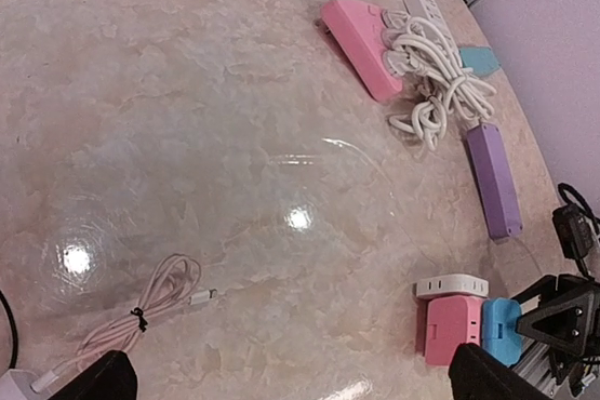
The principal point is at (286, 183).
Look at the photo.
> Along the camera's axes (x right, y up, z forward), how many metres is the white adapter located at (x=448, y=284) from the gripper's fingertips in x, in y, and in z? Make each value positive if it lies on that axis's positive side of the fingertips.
(0.146, -0.042, 0.227)
